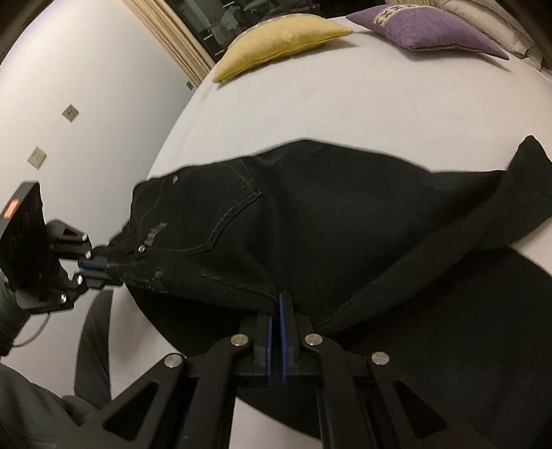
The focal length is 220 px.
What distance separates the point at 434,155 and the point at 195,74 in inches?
84.31

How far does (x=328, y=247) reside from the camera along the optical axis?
15.1cm

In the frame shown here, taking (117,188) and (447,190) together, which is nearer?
(447,190)

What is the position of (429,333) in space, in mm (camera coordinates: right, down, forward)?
(100, 67, 101)

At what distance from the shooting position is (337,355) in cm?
6.6

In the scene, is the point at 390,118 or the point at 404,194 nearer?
the point at 404,194

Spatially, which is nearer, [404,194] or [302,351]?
[302,351]

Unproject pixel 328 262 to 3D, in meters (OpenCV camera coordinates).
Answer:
(0.036, 0.026, 0.146)

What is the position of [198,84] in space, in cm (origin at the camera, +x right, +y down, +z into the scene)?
(-73.0, -135.0, 168.3)

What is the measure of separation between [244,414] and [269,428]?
0.028 metres

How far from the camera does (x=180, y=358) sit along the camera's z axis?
0.063 metres

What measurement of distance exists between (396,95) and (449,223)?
256 mm

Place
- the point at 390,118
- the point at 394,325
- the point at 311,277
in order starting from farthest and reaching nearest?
the point at 390,118 > the point at 311,277 > the point at 394,325

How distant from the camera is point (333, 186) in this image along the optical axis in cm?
17.7

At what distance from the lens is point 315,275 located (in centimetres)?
14.6

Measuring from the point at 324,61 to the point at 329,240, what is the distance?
0.477m

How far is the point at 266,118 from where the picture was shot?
343mm

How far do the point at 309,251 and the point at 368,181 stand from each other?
77 millimetres

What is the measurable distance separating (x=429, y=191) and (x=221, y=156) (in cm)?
29.7

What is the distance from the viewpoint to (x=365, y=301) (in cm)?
12.2

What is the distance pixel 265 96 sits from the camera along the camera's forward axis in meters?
0.391

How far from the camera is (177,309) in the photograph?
193mm

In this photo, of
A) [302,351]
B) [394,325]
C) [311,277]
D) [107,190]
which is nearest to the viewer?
[302,351]
